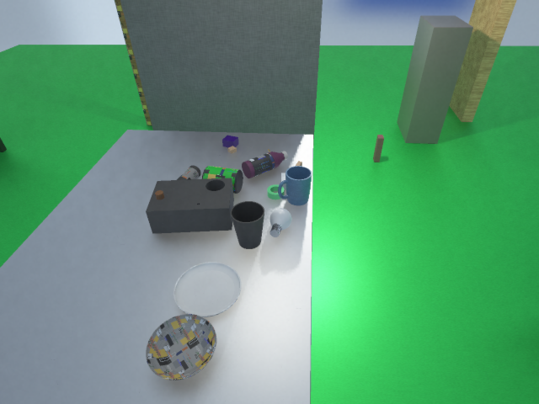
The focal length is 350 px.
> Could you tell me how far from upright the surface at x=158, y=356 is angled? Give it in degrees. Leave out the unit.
46
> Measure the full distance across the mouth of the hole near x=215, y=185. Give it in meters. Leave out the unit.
0.054
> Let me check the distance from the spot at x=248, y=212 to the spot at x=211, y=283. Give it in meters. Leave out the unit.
0.203
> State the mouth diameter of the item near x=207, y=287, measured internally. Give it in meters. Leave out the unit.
0.145
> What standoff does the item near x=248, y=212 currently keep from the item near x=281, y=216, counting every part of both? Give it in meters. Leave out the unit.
0.019
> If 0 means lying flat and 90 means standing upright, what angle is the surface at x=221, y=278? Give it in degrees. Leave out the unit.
0
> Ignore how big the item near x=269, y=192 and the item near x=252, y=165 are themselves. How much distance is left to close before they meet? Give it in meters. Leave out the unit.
0.077
